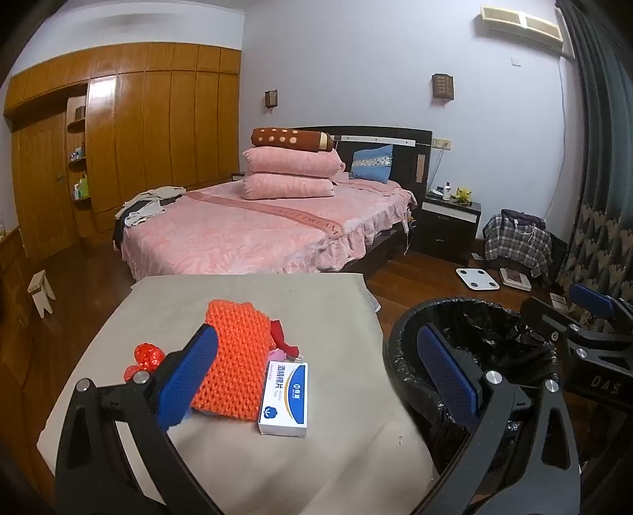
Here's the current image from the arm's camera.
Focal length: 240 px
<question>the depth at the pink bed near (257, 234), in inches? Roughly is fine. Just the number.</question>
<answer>38</answer>
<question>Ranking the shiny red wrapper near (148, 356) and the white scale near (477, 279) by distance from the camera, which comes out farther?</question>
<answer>white scale</answer>
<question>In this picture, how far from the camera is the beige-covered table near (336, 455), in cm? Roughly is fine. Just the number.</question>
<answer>21</answer>
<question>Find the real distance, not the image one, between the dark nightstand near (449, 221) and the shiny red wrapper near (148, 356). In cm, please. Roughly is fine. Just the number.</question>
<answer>194</answer>
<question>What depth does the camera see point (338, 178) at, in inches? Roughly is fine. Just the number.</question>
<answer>84</answer>
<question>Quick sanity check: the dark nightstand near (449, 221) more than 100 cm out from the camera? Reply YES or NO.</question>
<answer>YES</answer>
